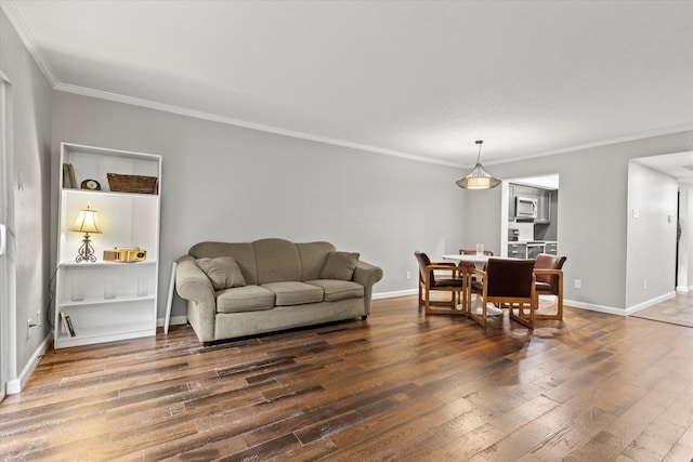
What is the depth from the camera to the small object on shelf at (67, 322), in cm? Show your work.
Edges: (63, 311), (71, 337)
True span across the view ≈ 24.7 cm
Span in the image = √((71 − 63)² + (337 − 311)²) = 27 px
Focal length ≈ 340 px
Distance from the camera = focal length × true span / span in the image = 340 × 24.7 / 27 = 311.0 cm
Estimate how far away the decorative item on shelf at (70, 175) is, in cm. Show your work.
Edges: (69, 162), (70, 188)
True span across the view ≈ 23.7 cm
Span in the image = √((70 − 69)² + (188 − 162)²) = 26 px
Distance from the camera = focal length × true span / span in the image = 340 × 23.7 / 26 = 309.9 cm
